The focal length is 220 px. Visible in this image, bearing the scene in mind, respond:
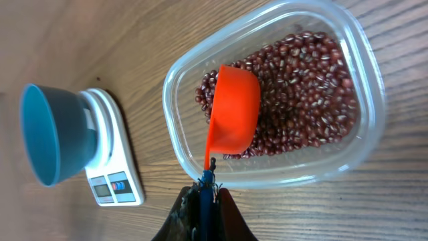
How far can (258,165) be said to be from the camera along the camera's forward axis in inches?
7.90

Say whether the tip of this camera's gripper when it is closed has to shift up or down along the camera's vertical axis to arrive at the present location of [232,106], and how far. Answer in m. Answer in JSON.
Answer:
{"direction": "up", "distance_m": 0.044}

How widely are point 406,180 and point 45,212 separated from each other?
3.082 feet

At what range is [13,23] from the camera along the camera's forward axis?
1.626ft

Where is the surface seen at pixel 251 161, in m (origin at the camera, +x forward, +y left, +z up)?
(0.208, -0.037, -0.040)

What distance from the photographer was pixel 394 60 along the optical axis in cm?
15.9

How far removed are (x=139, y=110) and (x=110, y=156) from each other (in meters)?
0.098

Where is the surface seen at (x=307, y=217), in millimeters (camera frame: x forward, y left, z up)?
(209, -92, -95)

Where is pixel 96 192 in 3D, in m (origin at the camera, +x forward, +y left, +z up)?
(0.434, 0.234, -0.147)

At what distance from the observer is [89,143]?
13.56 inches

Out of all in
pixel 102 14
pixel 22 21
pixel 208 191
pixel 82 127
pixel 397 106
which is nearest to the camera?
pixel 208 191

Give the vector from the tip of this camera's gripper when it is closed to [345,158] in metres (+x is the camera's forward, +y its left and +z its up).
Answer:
(0.029, -0.077, 0.013)

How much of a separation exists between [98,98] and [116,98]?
30mm

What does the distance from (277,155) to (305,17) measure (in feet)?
0.365

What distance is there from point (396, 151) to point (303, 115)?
2.87 inches

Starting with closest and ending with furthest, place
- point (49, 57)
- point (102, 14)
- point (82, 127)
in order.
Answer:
point (82, 127) < point (102, 14) < point (49, 57)

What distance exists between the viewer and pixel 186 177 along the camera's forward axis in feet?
0.993

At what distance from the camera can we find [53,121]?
29.6 cm

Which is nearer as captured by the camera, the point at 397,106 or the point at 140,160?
the point at 397,106

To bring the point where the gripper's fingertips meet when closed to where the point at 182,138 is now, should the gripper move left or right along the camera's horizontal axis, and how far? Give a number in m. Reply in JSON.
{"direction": "left", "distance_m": 0.028}

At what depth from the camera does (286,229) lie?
22.3 centimetres

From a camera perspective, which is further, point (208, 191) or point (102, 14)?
point (102, 14)

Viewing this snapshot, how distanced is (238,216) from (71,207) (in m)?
0.670

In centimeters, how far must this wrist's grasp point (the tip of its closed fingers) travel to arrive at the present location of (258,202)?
16.4

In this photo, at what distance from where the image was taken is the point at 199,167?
19.7cm

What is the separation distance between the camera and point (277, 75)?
0.183 metres

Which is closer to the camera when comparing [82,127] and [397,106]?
[397,106]
